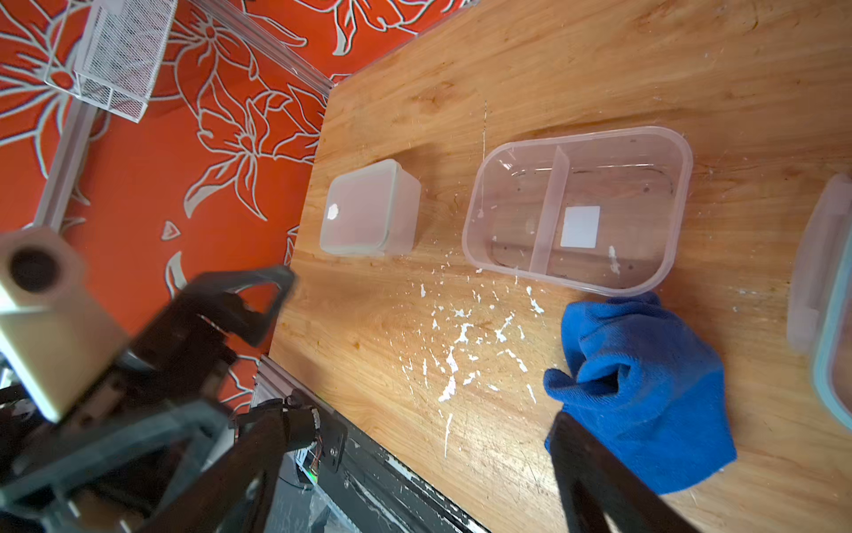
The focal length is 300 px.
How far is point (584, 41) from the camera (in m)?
0.375
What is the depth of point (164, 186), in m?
0.637
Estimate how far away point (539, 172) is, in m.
0.381
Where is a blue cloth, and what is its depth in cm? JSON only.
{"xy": [646, 391], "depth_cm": 19.8}
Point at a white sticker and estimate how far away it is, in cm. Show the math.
Location: (581, 217)
Edges: (577, 247), (582, 206)
Apparent size = √((582 - 577)² + (247 - 206)²) = 41 px
True size ≈ 4.5 cm
Depth = focal length × true size / apparent size = 300 × 4.5 / 41 = 32.9 cm
